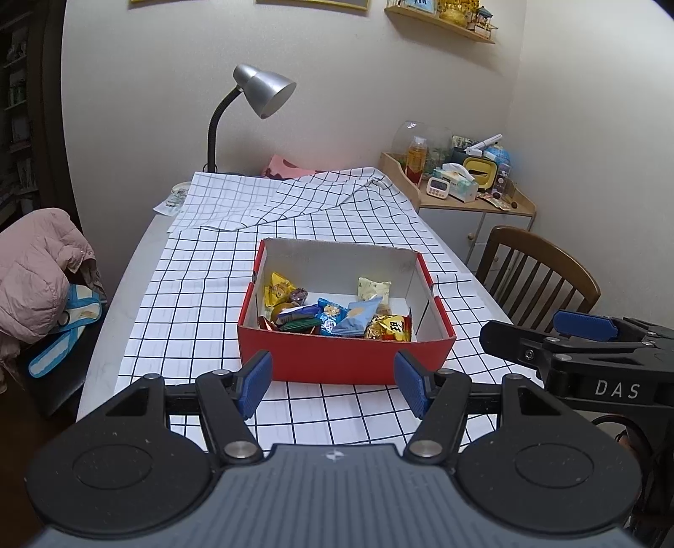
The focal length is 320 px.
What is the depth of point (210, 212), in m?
0.814
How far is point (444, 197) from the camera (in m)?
1.026
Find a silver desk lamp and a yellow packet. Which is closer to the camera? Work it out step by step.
Silver desk lamp: pixel (265, 90), depth ≈ 70.3 cm
Yellow packet: pixel (277, 294), depth ≈ 54.2 cm
Compare the depths: 54.2 < 70.3
Closer to the camera: yellow packet
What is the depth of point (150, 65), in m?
0.750
